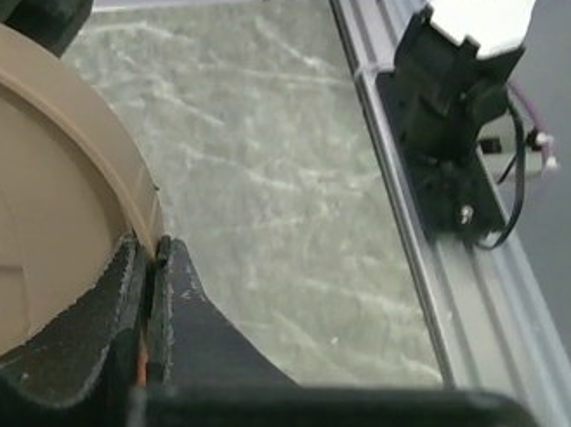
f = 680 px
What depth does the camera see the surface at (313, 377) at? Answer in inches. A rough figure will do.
It's 20 inches away.
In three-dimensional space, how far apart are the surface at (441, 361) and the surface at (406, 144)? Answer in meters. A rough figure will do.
Looks like 0.20 meters.
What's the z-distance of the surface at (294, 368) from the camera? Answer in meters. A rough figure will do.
Its depth is about 0.52 meters.
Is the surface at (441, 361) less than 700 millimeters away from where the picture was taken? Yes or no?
yes
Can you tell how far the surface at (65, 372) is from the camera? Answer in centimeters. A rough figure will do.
I'd estimate 8 centimeters.
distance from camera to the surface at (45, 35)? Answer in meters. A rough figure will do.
It's 0.20 meters away.
